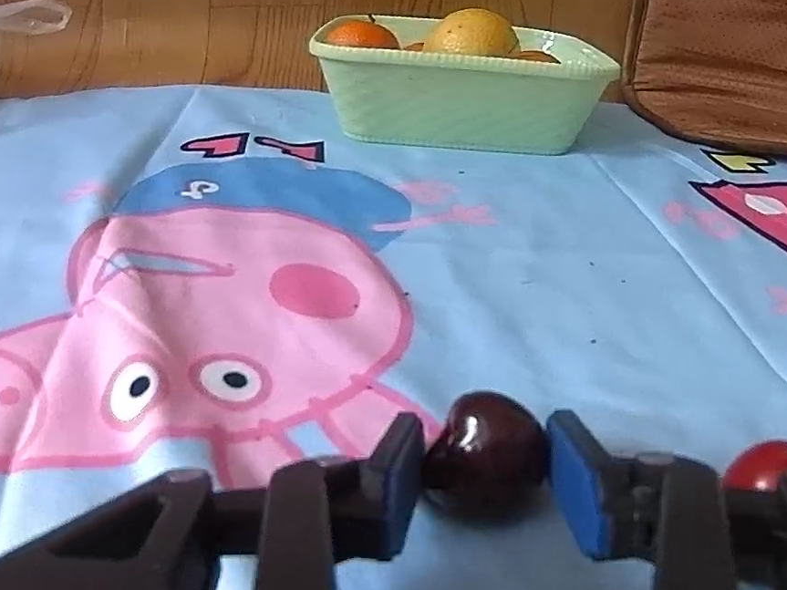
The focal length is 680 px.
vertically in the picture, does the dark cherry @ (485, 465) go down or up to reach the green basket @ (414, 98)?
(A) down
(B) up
(B)
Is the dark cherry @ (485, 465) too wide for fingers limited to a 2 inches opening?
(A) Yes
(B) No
(B)
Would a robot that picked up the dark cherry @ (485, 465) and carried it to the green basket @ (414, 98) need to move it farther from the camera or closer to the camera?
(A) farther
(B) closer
(A)
